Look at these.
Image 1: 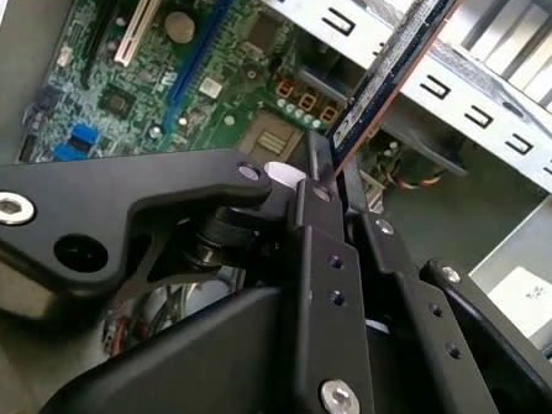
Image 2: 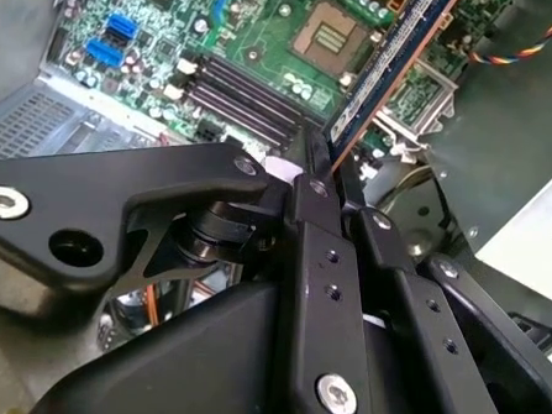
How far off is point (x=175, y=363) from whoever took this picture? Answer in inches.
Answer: 2.6
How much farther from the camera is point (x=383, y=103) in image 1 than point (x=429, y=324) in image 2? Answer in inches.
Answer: 1.7
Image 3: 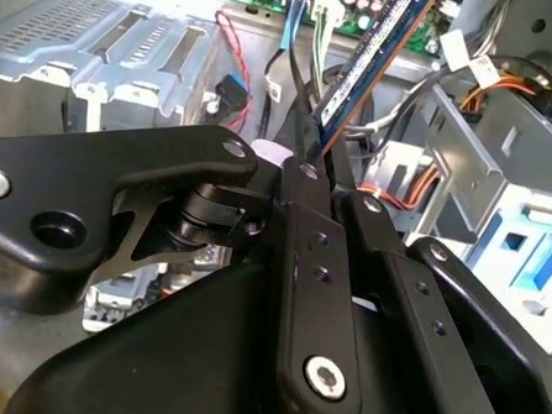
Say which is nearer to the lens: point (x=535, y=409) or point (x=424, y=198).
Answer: point (x=535, y=409)
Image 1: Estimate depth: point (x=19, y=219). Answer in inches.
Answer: 2.7
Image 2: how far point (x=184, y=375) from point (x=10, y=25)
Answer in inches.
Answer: 10.4
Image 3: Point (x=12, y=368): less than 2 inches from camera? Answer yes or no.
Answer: No
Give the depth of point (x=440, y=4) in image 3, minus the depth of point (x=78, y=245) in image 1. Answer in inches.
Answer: 9.0
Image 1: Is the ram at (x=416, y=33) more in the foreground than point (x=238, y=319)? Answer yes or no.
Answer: No
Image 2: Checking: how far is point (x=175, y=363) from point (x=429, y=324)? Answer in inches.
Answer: 1.7
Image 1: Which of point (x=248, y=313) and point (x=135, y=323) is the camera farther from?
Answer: point (x=135, y=323)
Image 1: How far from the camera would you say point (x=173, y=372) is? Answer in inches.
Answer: 2.6
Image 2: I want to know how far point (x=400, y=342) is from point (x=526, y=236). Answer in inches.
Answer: 7.0
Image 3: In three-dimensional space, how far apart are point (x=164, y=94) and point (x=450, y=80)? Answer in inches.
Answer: 8.7
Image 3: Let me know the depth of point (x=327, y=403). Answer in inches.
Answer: 2.5
